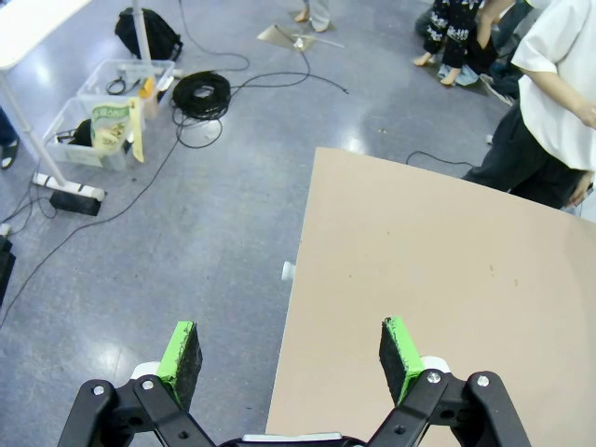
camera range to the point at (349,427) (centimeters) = 36.0
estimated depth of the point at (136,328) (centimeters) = 125.3
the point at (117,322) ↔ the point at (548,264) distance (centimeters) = 146.3
